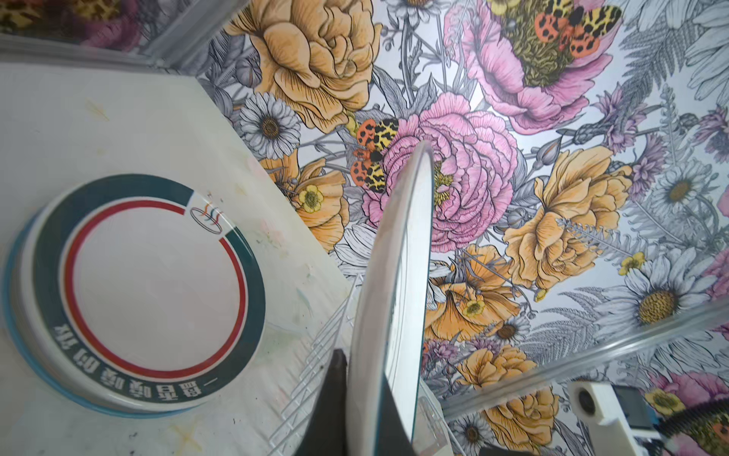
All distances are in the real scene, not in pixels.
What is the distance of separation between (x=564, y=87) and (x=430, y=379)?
852 millimetres

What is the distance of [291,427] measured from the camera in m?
0.305

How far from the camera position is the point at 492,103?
0.529 m

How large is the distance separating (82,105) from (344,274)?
557 millimetres

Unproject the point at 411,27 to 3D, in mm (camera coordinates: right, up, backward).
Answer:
(105, 335, -476)

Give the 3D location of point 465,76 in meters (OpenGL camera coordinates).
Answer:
(0.219, 0.266, -0.509)

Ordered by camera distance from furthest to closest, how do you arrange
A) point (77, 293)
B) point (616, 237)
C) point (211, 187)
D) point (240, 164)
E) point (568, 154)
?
point (616, 237) → point (568, 154) → point (240, 164) → point (211, 187) → point (77, 293)

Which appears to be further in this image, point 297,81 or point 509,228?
point 509,228

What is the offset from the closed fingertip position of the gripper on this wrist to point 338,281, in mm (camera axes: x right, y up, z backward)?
(-41, -88, -526)

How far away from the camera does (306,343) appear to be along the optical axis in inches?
15.90

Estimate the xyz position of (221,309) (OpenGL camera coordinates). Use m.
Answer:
(-0.147, -0.092, -0.282)

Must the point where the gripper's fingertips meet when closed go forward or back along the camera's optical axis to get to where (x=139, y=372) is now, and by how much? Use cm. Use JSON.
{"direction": "forward", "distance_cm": 8.8}

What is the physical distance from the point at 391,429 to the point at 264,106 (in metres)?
0.574

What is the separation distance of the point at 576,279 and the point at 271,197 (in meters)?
0.825

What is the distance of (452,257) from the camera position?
26.51 inches

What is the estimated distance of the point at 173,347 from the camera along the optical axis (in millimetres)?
221

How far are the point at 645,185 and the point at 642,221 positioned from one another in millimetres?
93

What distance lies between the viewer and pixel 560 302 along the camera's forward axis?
73.2cm

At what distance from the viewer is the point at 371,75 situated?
0.508m

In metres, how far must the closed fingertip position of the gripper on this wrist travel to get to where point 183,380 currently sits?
0.186

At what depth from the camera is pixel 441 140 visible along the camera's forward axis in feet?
1.827

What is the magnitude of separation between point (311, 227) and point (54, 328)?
49.5 cm

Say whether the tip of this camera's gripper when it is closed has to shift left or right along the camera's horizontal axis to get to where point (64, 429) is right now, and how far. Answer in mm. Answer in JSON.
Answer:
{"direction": "left", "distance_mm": 181}

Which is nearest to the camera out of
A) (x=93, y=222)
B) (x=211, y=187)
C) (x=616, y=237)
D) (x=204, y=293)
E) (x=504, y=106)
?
(x=93, y=222)

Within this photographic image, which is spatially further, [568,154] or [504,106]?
[568,154]

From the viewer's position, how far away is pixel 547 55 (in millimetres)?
495

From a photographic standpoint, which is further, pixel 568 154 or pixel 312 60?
pixel 568 154
